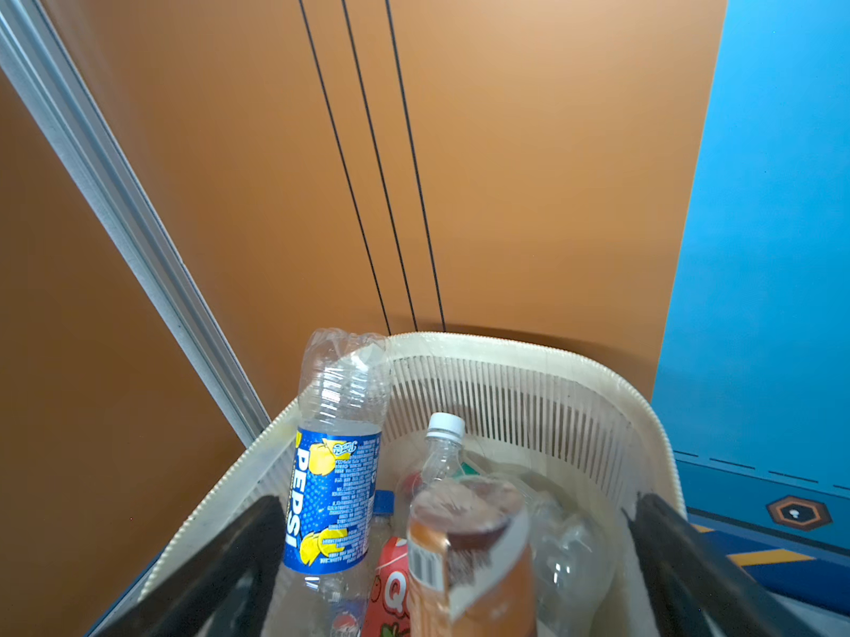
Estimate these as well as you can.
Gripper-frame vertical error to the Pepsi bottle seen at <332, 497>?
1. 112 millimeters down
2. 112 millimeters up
1.
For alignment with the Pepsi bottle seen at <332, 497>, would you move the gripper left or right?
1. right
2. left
2.
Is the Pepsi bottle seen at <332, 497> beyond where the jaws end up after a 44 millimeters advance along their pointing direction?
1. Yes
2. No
1.
